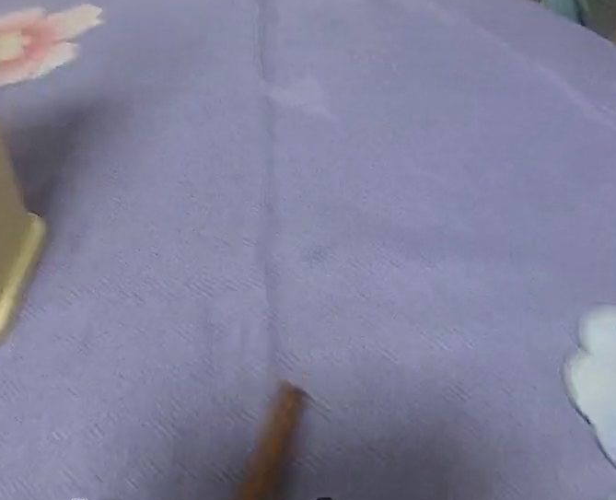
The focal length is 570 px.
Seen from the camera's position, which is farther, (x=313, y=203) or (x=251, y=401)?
(x=313, y=203)

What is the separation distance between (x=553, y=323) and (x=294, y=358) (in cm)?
8.3

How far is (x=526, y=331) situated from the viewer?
0.535 feet

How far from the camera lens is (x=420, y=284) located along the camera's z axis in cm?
17.4

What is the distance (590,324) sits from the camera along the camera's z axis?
0.167m

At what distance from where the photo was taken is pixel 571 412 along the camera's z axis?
0.144 m

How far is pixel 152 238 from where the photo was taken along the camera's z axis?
0.185m

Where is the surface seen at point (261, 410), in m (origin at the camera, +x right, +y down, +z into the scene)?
(-0.011, 0.041, 0.140)

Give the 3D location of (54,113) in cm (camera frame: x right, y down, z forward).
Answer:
(-11.6, -7.0, 24.7)

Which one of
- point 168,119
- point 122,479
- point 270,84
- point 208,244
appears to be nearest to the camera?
point 122,479

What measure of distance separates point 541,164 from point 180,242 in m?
0.152

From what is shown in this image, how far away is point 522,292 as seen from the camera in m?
0.174

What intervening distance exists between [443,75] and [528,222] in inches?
4.24

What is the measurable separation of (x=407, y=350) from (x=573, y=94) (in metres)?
0.203

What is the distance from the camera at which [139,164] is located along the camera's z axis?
0.705ft

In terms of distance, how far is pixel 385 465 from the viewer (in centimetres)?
13.1

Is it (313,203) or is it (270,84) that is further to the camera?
(270,84)

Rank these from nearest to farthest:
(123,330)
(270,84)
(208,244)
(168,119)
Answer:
1. (123,330)
2. (208,244)
3. (168,119)
4. (270,84)

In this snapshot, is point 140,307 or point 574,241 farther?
point 574,241

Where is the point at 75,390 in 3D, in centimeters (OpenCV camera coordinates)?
(-6.3, 3.7, 14.1)

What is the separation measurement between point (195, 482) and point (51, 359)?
5.9cm

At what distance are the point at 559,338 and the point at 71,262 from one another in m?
0.158

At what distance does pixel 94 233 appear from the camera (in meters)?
0.186
